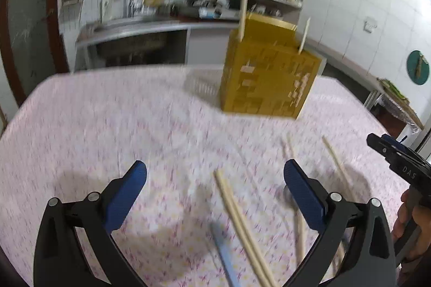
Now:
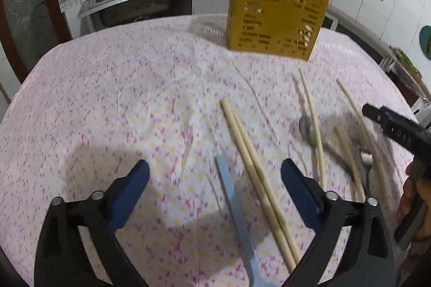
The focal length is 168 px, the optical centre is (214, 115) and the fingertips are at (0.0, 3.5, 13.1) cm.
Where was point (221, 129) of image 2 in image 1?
[215, 198]
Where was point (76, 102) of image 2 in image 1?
[77, 155]
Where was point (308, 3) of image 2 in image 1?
[301, 65]
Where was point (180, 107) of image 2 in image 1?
[179, 177]
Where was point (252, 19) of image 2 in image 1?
[247, 85]
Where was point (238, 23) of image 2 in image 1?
[232, 89]
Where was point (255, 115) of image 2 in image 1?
[244, 184]
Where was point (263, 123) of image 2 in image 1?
[251, 191]
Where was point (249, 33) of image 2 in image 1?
[243, 97]
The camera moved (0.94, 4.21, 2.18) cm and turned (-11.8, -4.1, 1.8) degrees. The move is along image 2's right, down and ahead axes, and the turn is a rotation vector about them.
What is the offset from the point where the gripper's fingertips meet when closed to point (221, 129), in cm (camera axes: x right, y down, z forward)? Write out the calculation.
In image 1: (215, 198)
Lens distortion: too large to triangulate
Estimated depth ≈ 16.2 cm
Right of the camera = (x - centre x) * depth / focal length = (221 - 214) * 16.2 / 168 = 0.7 cm
Down from the camera = (y - centre y) * depth / focal length = (129 - 115) * 16.2 / 168 = 1.3 cm
From the fingertips = (right, down, depth) - fingertips = (0.7, 1.3, 16.2) - (0.0, 3.5, 13.1) = (0.7, -2.2, 3.1) cm
Would the fingertips close on that exact spot? no
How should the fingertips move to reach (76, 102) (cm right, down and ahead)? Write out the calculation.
In image 1: (77, 155)
Lens distortion: significant, but it mostly cancels in the depth
Without the rotation = (77, 155) rotated by (11.8, 4.1, -1.8) degrees = (100, 122)
Shift in x = 100 - 76 = 24 px
Pixels from centre = 100 - 214 = -114 px
Depth = (focal length * move right - pixels from centre * move ahead) / shift = (168 * 0.94 - (-114) * 2.18) / 24 = (157.92 - (-248.52)) / 24 = 406.44 / 24 = 16.9 cm
Right of the camera ≈ -18.5 cm
Down from the camera ≈ -1.8 cm
From the fingertips = (right, down, depth) - fingertips = (-18.5, -1.8, 16.9) - (0.0, 3.5, 13.1) = (-18.5, -5.3, 3.8) cm
Would the fingertips close on that exact spot? no
